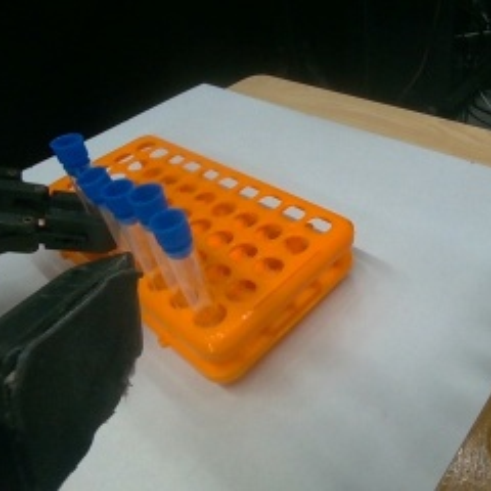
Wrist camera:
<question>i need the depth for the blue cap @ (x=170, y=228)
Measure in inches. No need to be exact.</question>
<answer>7 in</answer>
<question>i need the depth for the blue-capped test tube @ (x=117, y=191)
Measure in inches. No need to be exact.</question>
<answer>9 in</answer>
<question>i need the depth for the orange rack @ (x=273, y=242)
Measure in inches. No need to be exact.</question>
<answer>11 in</answer>
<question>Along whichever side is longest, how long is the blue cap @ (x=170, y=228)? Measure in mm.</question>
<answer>21 mm</answer>
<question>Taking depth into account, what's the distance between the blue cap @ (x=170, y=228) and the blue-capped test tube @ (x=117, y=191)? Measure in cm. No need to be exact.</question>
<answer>5 cm</answer>
